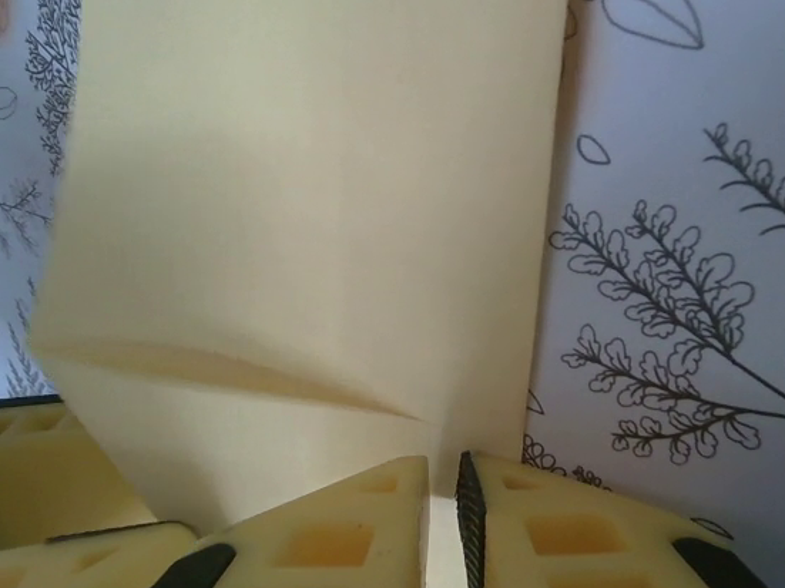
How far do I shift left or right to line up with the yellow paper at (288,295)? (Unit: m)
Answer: left: 0.029 meters
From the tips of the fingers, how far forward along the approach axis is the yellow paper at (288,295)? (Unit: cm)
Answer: 1.8 centimeters
